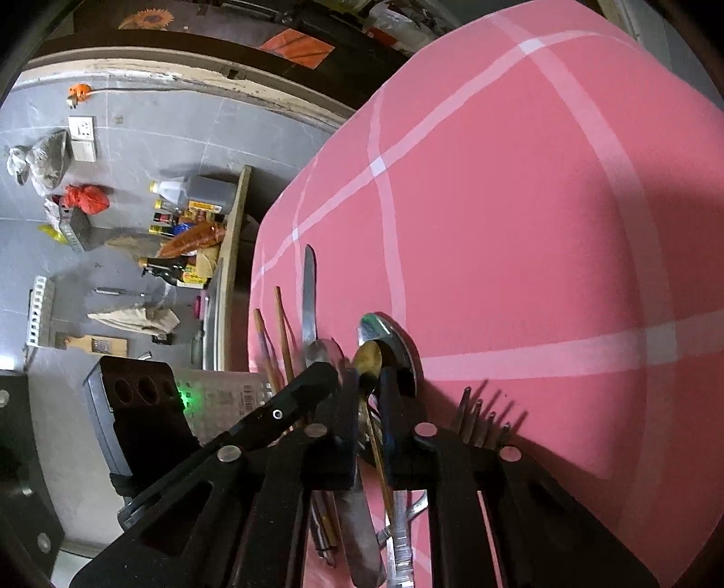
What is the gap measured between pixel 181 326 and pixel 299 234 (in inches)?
37.37

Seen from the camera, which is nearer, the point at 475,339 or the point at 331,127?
the point at 475,339

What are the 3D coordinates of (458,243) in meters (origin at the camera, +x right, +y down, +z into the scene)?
(0.028, -0.018, 0.077)

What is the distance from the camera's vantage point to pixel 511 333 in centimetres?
6.2

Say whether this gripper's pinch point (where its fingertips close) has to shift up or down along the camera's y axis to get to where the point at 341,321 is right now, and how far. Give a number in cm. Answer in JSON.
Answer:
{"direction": "up", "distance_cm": 2.8}

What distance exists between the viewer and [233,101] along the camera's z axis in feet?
1.369

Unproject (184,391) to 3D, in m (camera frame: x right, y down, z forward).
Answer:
(-0.162, 0.079, 0.205)

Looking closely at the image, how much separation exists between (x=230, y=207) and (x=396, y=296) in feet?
2.278

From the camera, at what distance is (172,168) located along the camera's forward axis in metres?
0.558

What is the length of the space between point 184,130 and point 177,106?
0.247ft

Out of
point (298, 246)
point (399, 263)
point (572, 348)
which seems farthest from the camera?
point (298, 246)

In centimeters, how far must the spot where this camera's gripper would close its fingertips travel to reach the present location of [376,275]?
5.1

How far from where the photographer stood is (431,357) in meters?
0.085

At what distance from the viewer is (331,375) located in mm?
128

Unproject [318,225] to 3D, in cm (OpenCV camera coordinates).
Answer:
(-2.7, -4.8, 16.1)

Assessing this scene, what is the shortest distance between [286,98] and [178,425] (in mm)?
592

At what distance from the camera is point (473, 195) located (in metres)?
0.072

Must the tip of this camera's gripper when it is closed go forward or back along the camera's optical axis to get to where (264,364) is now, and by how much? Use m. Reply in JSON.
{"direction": "forward", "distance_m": 0.133}

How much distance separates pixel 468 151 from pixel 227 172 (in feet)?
2.473

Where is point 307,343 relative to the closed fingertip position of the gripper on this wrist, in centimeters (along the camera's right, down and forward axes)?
(-3.6, -1.3, 4.1)

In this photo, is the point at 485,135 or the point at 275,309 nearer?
the point at 485,135

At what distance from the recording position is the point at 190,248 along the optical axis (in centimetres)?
63.3

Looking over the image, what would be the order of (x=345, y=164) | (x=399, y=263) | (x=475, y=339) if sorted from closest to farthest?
1. (x=475, y=339)
2. (x=399, y=263)
3. (x=345, y=164)

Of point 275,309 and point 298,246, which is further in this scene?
point 275,309

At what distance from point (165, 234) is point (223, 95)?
59.6cm

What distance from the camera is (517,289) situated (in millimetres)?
60

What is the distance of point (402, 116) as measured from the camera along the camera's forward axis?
0.100 meters
